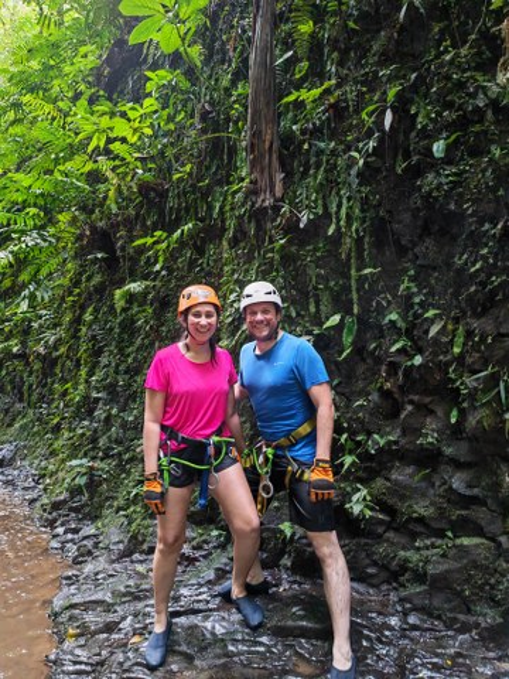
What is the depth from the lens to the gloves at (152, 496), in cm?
223.0
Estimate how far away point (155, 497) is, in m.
2.18
